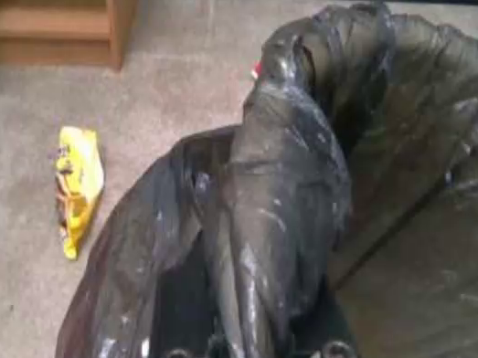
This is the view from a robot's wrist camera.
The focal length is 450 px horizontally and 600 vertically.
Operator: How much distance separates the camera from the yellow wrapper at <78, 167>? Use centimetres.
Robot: Around 80.3 centimetres.
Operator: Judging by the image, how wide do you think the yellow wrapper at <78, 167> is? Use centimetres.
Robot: Best guess: 7.7 centimetres.
